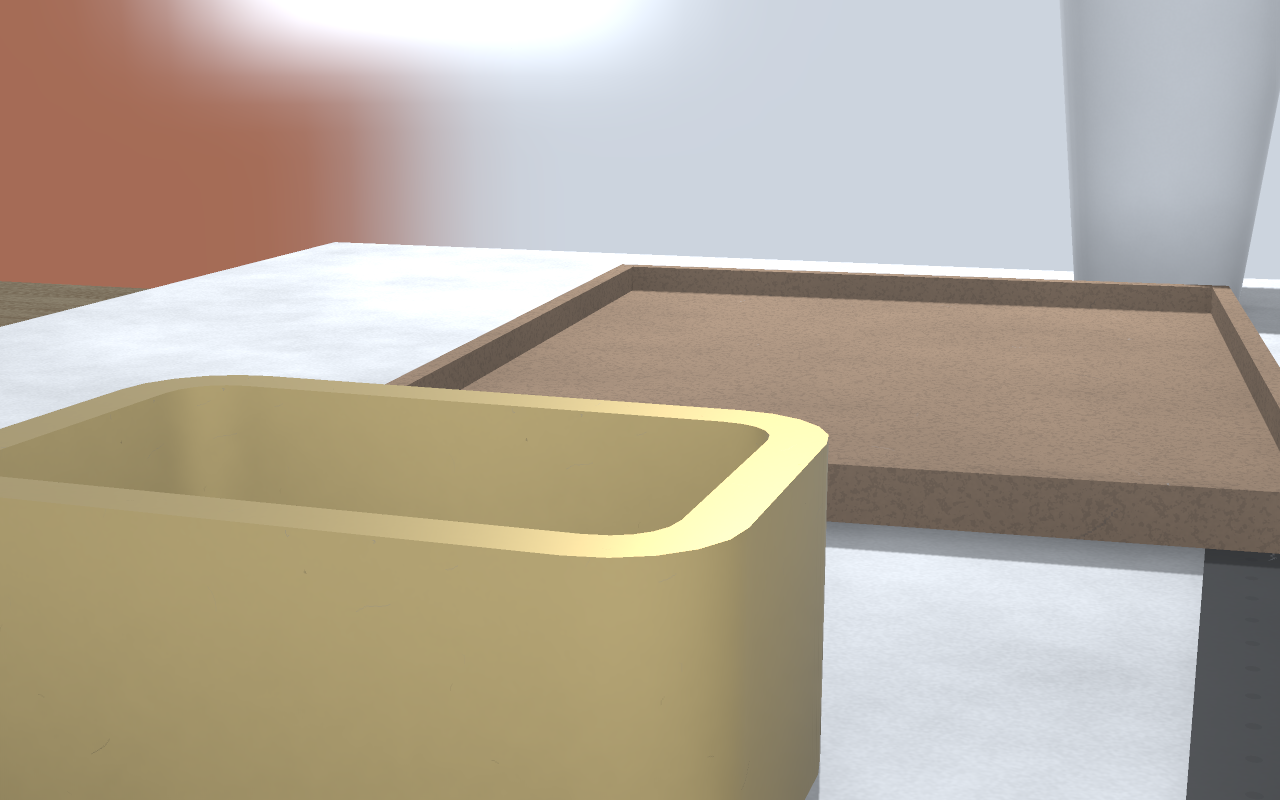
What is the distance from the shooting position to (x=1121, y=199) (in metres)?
0.551

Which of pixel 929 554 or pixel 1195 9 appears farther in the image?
pixel 1195 9

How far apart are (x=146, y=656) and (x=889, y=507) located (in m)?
0.164

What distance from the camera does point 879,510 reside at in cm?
30.5

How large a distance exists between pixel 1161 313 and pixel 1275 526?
244 mm

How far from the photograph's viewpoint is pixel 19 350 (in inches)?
19.01

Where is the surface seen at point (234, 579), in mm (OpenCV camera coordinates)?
(-40, 18, 167)

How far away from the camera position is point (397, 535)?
16.1 cm

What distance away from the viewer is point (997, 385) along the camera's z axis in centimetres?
41.3

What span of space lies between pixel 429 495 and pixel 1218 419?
221mm

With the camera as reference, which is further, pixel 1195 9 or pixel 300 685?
pixel 1195 9

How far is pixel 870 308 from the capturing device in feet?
1.738

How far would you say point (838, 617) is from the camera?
0.263m

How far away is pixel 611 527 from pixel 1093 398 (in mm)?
214

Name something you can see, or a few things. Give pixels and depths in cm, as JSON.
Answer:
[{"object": "tray", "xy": [940, 391], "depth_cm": 40.6}]

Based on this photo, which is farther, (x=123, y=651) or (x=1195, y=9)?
(x=1195, y=9)

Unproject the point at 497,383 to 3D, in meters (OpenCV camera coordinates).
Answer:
(-0.035, -0.004, 0.415)

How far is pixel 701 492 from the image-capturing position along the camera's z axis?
212 millimetres
